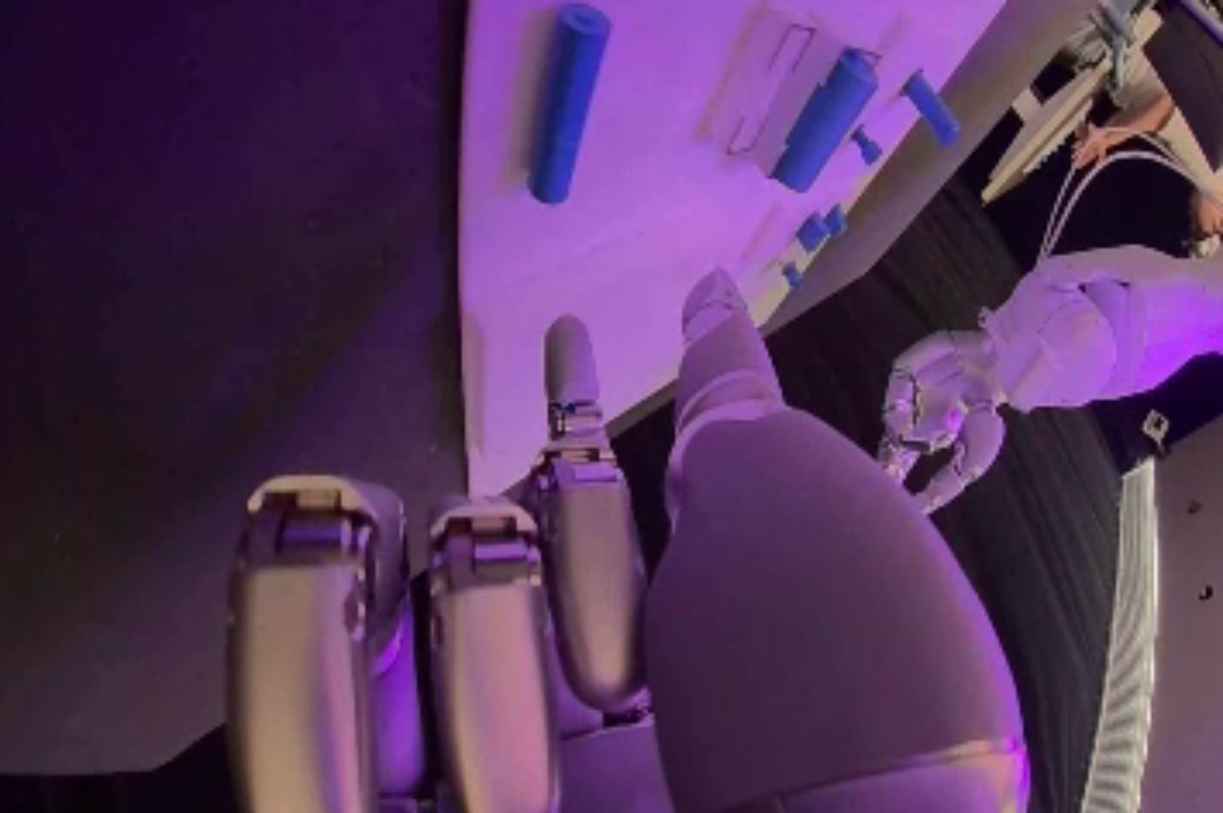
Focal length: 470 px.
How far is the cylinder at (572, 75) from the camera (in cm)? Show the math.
Physical size ≈ 4.8 cm
Edge pixels: (547, 201), (586, 5)
Size in the image = sqrt((586 - 547)^2 + (201 - 5)^2) = 200 px
Distance = focal length * physical size / size in the image = 470 * 4.8 / 200 = 11.3 cm
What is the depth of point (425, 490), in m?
0.27
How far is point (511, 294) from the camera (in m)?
0.18
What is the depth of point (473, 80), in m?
0.10
